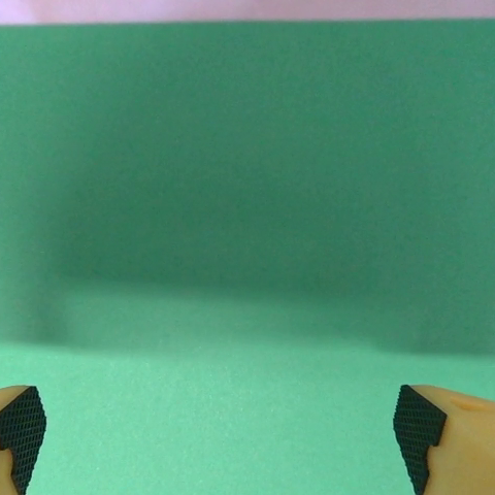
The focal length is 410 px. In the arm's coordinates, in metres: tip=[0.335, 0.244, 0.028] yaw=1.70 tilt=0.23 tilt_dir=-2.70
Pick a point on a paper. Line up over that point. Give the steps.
Paper: at (218, 206)
Going straight down, the gripper lands at: (224, 364)
Error right in the picture ≈ -0.002 m
Error up in the picture ≈ 0.044 m
Picture right, in the arm's axes = (cos(yaw), sin(yaw)) = (cos(1.70), sin(1.70)) = (-0.129, 0.992)
Picture up, in the arm's axes = (-sin(yaw), cos(yaw)) = (-0.992, -0.129)
Move = error right * picture right + error up * picture up = -0.002 * (-0.129, 0.992) + 0.044 * (-0.992, -0.129) = (-0.043, -0.008) m
New position = tip + move = (0.335, 0.244) + (-0.043, -0.008) = (0.292, 0.236) m
Length of the move = sqrt((-0.043)^2 + (-0.008)^2) = 0.044 m
Lined up to begin with (within 0.02 m)? 0.044 >= 0.02, so no
